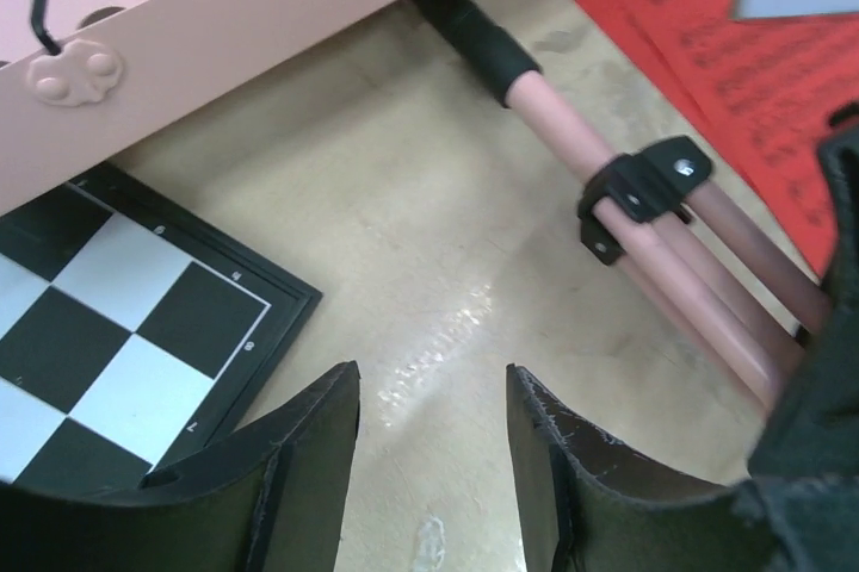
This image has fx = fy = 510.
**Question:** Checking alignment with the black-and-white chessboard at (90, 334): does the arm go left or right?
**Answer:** Left.

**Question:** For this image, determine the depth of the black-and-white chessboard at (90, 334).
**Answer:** Around 18.9 cm.

